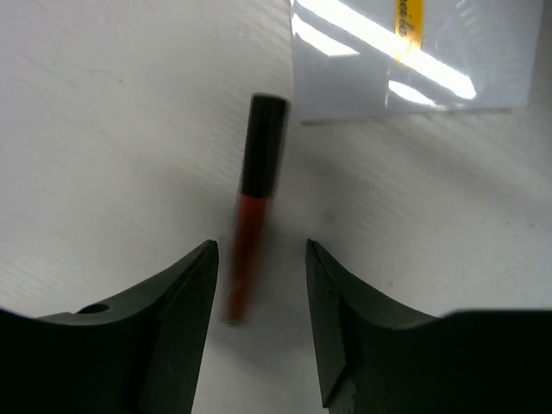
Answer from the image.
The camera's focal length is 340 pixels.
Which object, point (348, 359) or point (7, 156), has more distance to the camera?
point (7, 156)
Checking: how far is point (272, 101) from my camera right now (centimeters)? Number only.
12.7
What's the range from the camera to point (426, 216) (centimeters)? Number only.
13.5
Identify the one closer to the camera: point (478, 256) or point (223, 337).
point (478, 256)
